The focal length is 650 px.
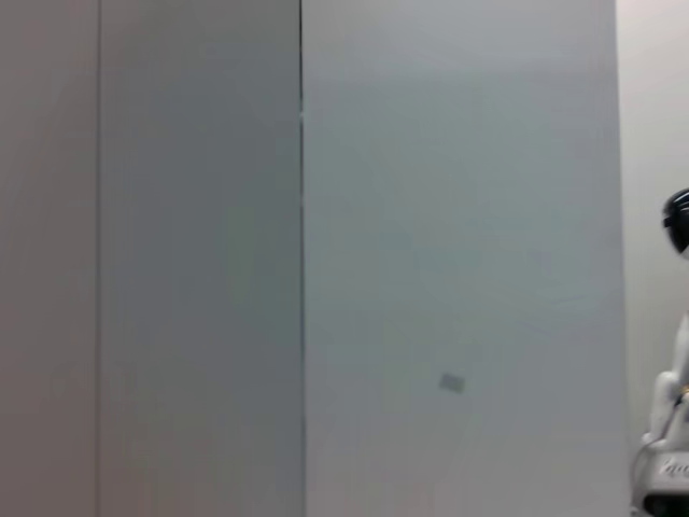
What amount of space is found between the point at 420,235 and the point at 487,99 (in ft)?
0.635

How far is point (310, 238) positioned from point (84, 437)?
479mm

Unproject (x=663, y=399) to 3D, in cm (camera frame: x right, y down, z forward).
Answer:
(107.1, 45.2, 217.7)

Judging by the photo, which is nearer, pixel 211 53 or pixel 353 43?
pixel 211 53

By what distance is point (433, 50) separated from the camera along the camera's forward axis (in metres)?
0.873

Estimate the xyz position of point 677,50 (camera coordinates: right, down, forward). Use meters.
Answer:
(1.345, -0.838, 2.618)

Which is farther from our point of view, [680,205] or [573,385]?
[680,205]

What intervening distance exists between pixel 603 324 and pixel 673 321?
81.11 inches

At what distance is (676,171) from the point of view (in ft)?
8.532

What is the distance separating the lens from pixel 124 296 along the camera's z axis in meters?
0.534

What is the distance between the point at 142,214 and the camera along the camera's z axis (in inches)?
21.96

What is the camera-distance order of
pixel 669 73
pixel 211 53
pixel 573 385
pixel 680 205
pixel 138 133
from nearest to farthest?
pixel 138 133
pixel 211 53
pixel 573 385
pixel 680 205
pixel 669 73

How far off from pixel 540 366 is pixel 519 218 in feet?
0.615

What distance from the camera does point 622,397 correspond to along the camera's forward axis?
790 millimetres

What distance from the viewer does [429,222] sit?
86.6cm

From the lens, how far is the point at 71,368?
476 mm

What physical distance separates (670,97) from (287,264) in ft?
7.625

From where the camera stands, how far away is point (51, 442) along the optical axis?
45.6 centimetres

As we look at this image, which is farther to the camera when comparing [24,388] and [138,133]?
[138,133]

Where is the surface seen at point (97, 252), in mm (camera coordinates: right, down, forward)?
(-183, -7, 503)

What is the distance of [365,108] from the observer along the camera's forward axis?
897 mm

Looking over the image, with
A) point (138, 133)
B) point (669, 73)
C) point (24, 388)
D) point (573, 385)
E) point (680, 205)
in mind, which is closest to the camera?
point (24, 388)

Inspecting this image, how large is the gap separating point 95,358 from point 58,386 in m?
0.042
